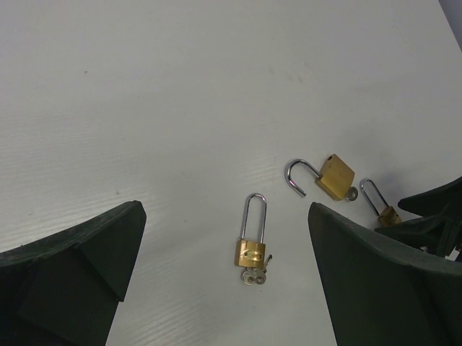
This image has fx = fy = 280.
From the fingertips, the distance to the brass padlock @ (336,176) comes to 24.2 centimetres.
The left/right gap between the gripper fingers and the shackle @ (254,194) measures 2.6 centimetres right.
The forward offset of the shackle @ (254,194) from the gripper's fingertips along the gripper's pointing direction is 10.1 centimetres.
